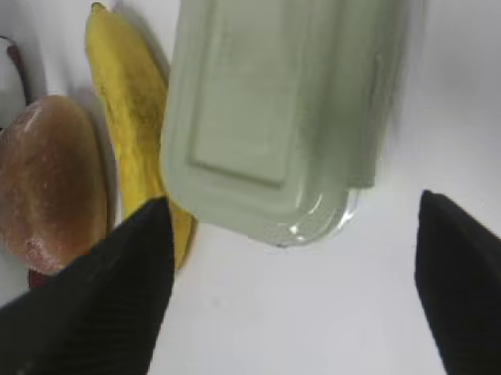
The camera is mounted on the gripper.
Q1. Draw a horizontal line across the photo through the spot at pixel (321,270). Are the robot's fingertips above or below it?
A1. above

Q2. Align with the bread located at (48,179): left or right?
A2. left

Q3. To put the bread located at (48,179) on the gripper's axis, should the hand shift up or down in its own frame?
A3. down

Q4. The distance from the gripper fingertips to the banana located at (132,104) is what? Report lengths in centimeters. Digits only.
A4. 18

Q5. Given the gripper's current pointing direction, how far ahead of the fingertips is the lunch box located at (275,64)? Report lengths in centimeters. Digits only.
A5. 9

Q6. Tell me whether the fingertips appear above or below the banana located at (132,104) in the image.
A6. below

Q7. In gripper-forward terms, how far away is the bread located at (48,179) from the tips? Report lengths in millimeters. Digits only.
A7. 152

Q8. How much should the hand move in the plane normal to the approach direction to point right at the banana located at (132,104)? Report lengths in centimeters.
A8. left by 9; down by 3

